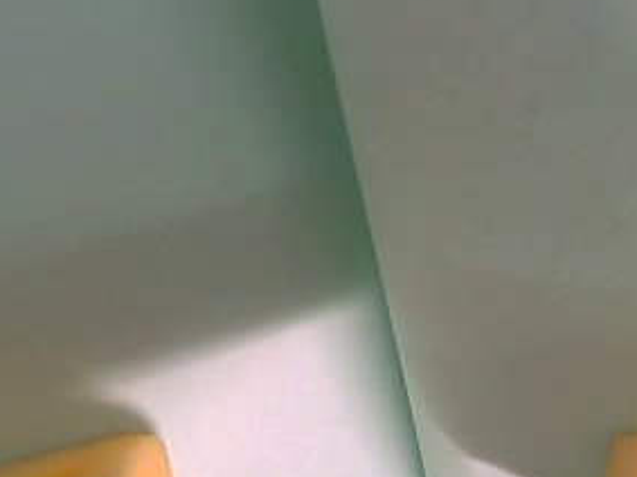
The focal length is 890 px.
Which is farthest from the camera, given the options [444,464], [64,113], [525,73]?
[444,464]

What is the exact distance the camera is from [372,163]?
0.319ft

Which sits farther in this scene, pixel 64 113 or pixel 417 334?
pixel 417 334

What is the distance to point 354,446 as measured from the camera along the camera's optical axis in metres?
0.11

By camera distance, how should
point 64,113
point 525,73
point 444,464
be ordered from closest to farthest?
point 64,113
point 525,73
point 444,464

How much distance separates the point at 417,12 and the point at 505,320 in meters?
0.04

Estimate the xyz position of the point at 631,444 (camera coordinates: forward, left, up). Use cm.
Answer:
(8.7, -3.1, -2.0)

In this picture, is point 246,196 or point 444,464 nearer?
point 246,196

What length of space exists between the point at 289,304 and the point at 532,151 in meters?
0.03

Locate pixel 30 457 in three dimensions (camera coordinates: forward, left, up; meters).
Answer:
(0.087, 0.027, -0.020)

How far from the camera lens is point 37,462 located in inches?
3.39

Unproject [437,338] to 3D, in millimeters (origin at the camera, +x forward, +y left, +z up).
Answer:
(106, -14, -12)

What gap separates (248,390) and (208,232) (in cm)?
2.0

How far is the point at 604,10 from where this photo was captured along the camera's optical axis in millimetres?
94

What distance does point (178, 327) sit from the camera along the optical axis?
0.09 m

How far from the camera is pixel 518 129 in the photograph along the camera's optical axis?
3.81 inches

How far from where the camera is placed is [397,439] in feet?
0.37

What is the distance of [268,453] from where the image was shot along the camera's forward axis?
102 mm

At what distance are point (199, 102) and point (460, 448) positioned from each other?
2.24 inches

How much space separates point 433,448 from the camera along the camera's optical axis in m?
0.12

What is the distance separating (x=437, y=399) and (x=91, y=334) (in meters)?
0.04

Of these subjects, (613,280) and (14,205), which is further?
(613,280)

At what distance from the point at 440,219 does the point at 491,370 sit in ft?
0.07
